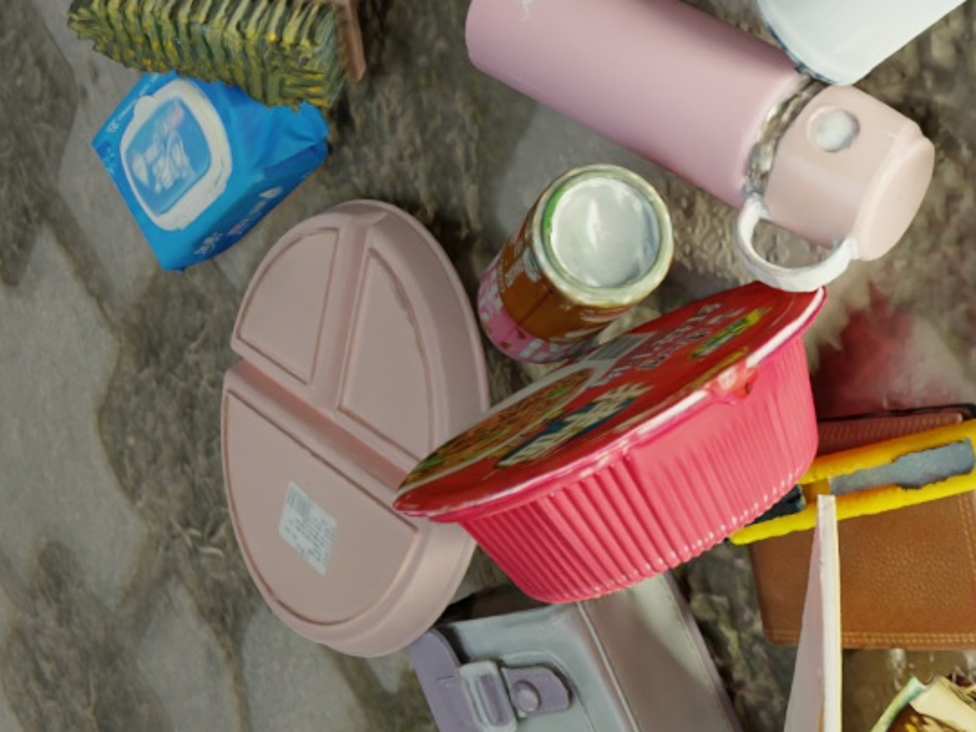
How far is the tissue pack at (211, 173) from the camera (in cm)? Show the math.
Edges: (159, 264), (321, 110)
True size ≈ 11.8 cm
Size in the image = √((321 - 159)² + (264 - 110)²) = 224 px
Focal length ≈ 1660 px
Depth = focal length · true size / size in the image = 1660 · 11.8 / 224 = 87.4 cm
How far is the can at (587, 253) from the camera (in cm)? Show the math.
Edges: (650, 182), (498, 350)
True size ≈ 9.6 cm
Size in the image = √((650 - 498)² + (350 - 182)²) = 227 px
Depth = focal length · true size / size in the image = 1660 · 9.6 / 227 = 70.2 cm
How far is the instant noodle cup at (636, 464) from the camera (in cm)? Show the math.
Edges: (428, 519), (824, 295)
True size ≈ 18.3 cm
Size in the image = √((824 - 428)² + (519 - 295)²) = 455 px
Depth = focal length · true size / size in the image = 1660 · 18.3 / 455 = 66.8 cm
